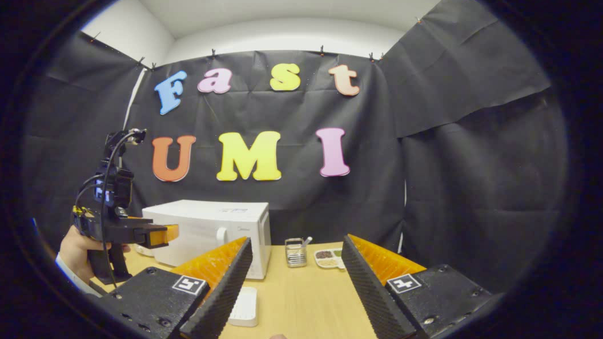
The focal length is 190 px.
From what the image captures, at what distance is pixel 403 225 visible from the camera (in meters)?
0.91

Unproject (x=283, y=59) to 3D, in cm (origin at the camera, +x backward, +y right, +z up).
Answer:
(-103.3, -11.0, 85.3)

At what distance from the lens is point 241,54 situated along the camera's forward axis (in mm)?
998

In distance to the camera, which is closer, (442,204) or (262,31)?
(442,204)

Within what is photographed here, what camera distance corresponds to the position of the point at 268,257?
60.7cm

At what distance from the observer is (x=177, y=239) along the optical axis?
0.46 metres

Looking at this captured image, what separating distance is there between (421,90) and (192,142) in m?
1.33

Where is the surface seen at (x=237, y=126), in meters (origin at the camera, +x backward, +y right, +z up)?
(-0.966, -0.358, 0.273)

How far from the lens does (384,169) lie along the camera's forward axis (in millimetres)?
961

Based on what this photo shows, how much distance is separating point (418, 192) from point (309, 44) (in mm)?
1392

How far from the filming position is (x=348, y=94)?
101.1 cm

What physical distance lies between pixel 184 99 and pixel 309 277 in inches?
50.78

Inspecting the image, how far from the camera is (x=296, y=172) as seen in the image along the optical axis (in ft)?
3.14

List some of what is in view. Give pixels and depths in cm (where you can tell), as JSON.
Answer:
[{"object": "microwave", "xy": [213, 231], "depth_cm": 46.1}, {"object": "flat white container", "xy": [244, 306]}]

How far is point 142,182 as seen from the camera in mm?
793

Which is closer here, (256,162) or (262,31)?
(256,162)

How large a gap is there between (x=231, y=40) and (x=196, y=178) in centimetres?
144.0

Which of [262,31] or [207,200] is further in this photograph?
[262,31]
